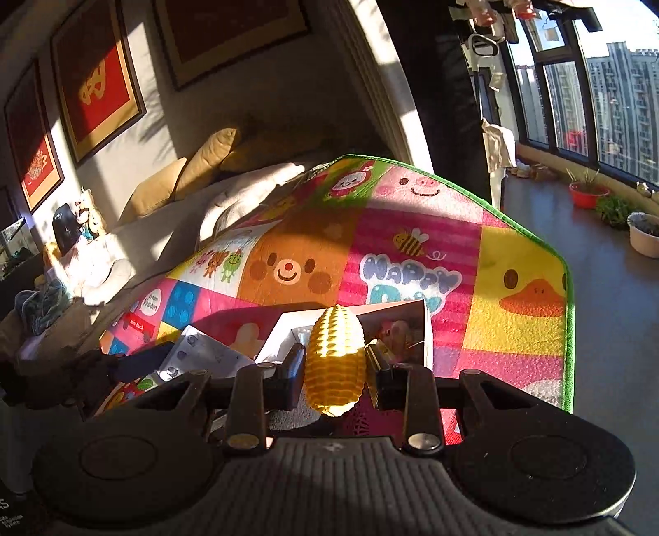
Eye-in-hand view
Find a yellow toy corn. Give the pixel, then the depth in m. x=335, y=342, 0.134 m
Is a colourful mat visible? Yes.
